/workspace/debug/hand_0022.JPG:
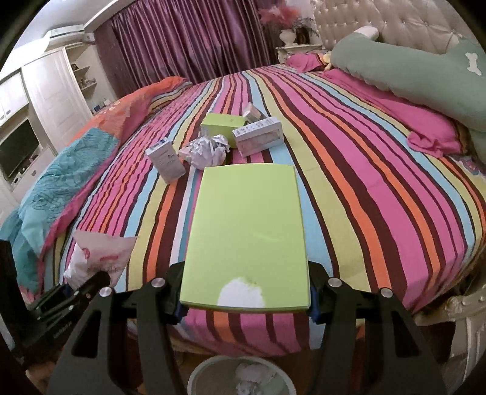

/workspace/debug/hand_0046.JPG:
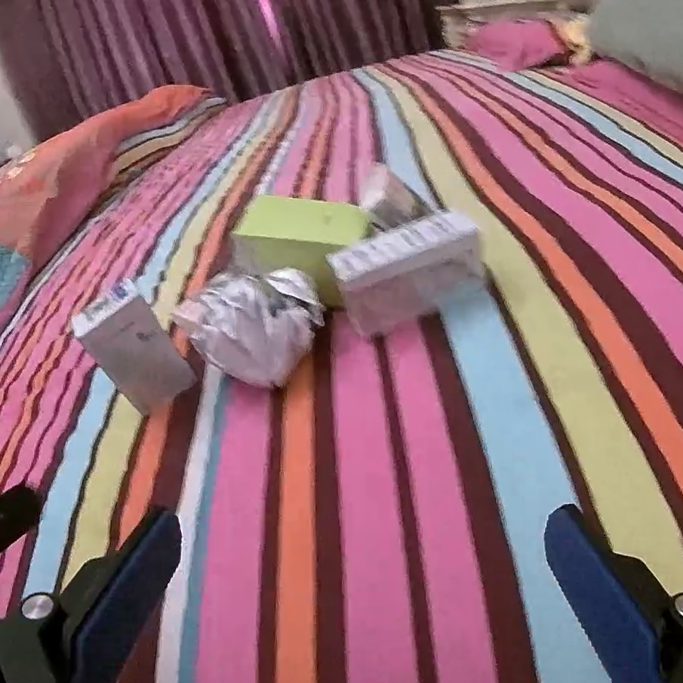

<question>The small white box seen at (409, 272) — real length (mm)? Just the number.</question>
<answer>84</answer>
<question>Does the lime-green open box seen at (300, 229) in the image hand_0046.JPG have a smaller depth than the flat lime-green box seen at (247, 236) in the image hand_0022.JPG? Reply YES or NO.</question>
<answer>NO</answer>
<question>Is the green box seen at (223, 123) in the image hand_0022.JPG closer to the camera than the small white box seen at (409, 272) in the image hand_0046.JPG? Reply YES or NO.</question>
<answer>NO</answer>
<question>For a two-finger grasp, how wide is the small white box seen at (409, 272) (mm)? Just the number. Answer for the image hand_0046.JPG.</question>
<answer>54</answer>
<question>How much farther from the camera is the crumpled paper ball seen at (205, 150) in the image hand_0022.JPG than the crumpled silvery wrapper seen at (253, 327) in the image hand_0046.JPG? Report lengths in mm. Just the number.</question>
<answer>53</answer>
